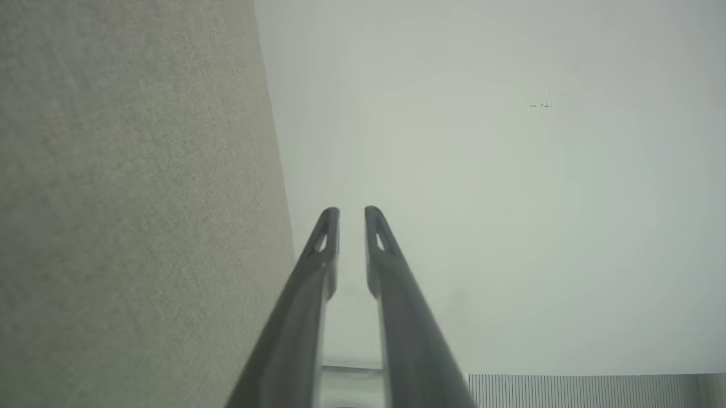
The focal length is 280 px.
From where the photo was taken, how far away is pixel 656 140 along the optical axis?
57.4cm

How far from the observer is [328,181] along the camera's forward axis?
702 millimetres

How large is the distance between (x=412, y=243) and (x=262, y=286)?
1.770 feet

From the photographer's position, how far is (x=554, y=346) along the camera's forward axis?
84.7 cm

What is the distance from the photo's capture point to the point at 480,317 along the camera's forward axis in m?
0.834

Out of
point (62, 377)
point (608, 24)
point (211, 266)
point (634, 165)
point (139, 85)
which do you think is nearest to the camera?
point (62, 377)

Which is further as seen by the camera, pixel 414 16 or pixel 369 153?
pixel 369 153

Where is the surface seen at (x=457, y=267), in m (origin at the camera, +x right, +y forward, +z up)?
(0.279, 0.789, -0.207)

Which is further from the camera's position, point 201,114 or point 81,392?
point 201,114

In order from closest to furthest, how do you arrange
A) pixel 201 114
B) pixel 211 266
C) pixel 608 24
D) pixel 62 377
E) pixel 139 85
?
pixel 62 377 < pixel 139 85 < pixel 201 114 < pixel 211 266 < pixel 608 24

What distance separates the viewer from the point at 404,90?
0.575m

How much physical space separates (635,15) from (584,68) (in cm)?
11.9

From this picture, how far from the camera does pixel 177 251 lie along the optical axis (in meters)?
0.188

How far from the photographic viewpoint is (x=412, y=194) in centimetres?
70.9

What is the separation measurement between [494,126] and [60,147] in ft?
2.188

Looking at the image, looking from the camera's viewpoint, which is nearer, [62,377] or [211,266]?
[62,377]

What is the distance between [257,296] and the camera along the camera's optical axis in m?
0.317

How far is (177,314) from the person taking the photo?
0.622 ft

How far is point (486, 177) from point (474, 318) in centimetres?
45.5

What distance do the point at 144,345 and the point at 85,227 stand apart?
86 millimetres

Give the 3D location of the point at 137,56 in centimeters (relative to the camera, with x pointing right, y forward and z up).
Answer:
(-12.4, 14.8, 7.7)

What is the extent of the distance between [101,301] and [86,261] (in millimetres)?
24

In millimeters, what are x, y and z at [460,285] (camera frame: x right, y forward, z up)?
(294, 801, -264)
